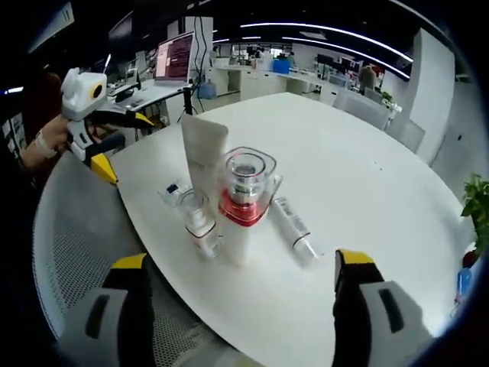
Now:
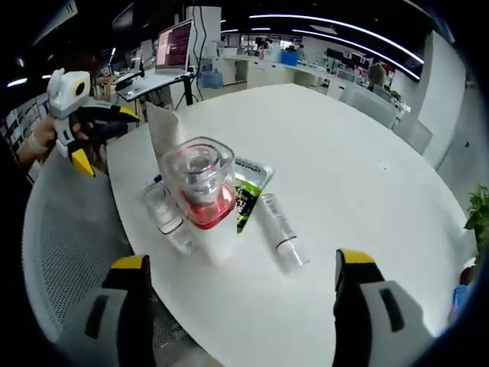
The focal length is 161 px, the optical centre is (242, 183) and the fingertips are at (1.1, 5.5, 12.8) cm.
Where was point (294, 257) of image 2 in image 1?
[309, 251]
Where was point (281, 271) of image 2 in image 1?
[298, 265]
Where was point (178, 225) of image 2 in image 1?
[210, 229]
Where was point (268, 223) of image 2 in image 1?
[283, 224]
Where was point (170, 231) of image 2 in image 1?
[203, 235]
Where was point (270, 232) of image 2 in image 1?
[286, 231]
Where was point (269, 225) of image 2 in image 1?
[284, 225]
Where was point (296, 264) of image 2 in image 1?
[311, 258]
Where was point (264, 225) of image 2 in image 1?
[280, 226]
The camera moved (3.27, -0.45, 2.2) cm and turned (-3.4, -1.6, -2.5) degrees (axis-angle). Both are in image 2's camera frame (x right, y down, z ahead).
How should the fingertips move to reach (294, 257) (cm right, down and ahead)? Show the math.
Match in image 1: (309, 251)
Lens distortion: too large to triangulate
Depth by eye ≈ 18.3 cm
Right of the camera ≈ 6.5 cm
Down from the camera ≈ 9.5 cm
From the fingertips = (right, down, depth) − fingertips = (6.5, 9.5, 18.3) − (1.1, 5.5, 12.8) = (5.4, 4.0, 5.5) cm
Between the fingers? no
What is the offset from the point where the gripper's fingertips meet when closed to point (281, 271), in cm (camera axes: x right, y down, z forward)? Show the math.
Match in image 1: (298, 265)
Lens distortion: too large to triangulate
Depth by eye ≈ 19.0 cm
Right of the camera ≈ 5.2 cm
Down from the camera ≈ 11.9 cm
From the fingertips = (right, down, depth) − fingertips = (5.2, 11.9, 19.0) − (1.1, 5.5, 12.8) = (4.1, 6.4, 6.2) cm
Between the fingers? no
